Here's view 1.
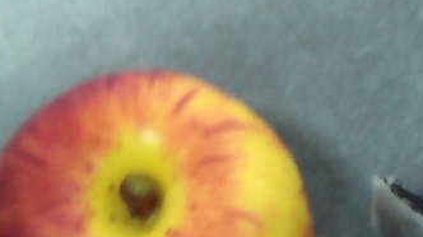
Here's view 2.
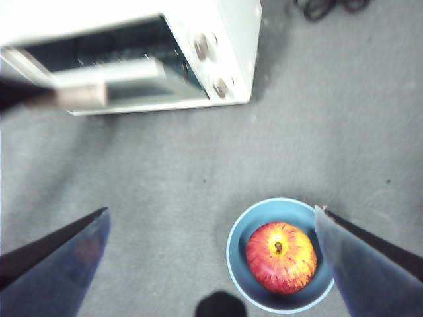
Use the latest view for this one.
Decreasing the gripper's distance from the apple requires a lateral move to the right.
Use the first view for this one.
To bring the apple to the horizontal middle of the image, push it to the right.
